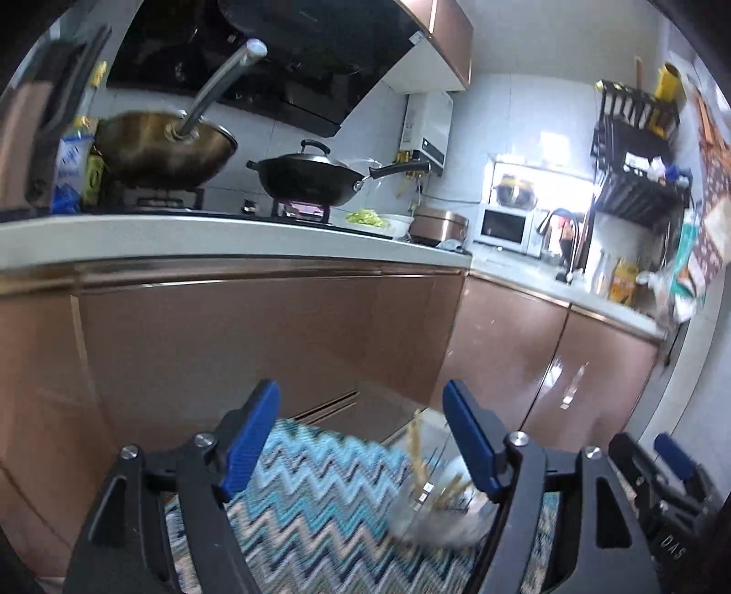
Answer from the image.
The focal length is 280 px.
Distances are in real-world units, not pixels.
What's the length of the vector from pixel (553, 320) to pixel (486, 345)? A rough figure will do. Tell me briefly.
As the crow flies, pixel (553, 320) to pixel (486, 345) is 30 cm.
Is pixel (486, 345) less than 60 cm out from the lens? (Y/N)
N
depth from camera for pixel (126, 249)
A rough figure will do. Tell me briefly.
The z-distance from the camera to pixel (126, 249) is 22 cm.
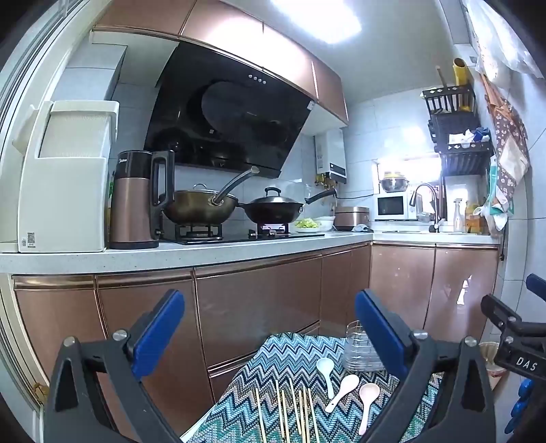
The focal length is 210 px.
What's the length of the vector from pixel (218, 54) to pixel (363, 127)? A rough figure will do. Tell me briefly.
As the crow flies, pixel (218, 54) to pixel (363, 127) is 165 cm.
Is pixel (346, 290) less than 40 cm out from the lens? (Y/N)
N
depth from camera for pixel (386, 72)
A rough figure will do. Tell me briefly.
The z-distance from the camera to pixel (386, 72) is 123 cm.
